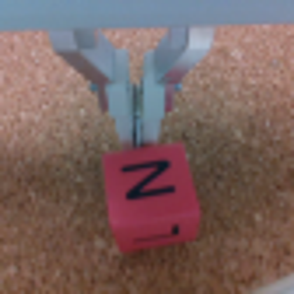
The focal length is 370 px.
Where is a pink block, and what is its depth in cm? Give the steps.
Location: (152, 201)
Edge pixels: (110, 204), (193, 190)
Span in the image = sqrt((193 - 110)^2 + (204 - 190)^2) = 84 px
True span ≈ 3.3 cm
Distance from the camera = focal length * true span / span in the image = 370 * 3.3 / 84 = 14.5 cm
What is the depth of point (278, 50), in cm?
23.4
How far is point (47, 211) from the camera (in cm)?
18.0
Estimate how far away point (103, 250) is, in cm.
16.9
